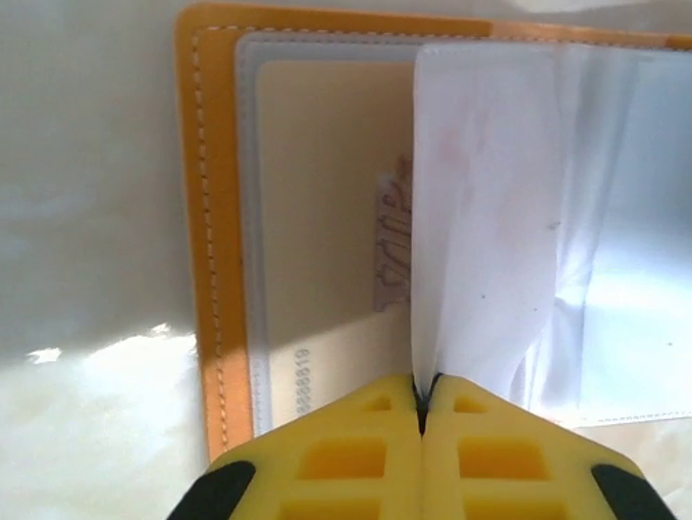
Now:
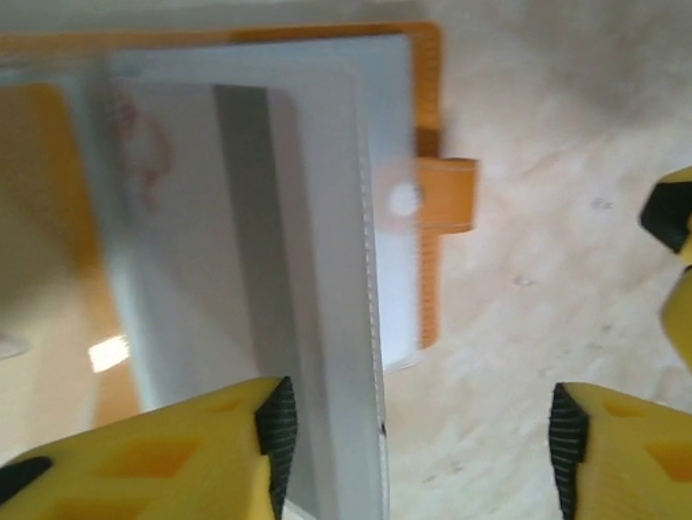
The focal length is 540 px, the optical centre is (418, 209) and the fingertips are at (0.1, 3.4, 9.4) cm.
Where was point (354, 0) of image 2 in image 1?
[649, 14]
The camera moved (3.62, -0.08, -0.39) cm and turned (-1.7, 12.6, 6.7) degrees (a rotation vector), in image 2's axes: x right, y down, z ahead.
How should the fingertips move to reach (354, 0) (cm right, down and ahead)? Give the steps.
Match in image 1: (649, 14)
Lens distortion: small
Corrected for the turn = (649, 14) rotated by (1.7, -12.6, -6.7) degrees = (497, -10)
Shift in x = 497 - 354 = 143 px
Pixels from centre = 497 - 418 = 79 px
Depth = (focal length * move right - pixels from centre * move ahead) / shift = (540 * 3.62 - 79 * (-0.39)) / 143 = (1954.8 - (-30.81)) / 143 = 1985.61 / 143 = 13.9 cm
Right of the camera = (x - centre x) * depth / focal length = (354 - 418) * 13.9 / 540 = -1.6 cm
Down from the camera = (y - centre y) * depth / focal length = (0 - 209) * 13.9 / 540 = -5.4 cm
Offset = (right, down, depth) - fingertips = (-1.6, -5.4, 13.9) - (0.1, 3.4, 9.4) = (-1.7, -8.8, 4.5) cm
Is that point where the fingertips would close? no
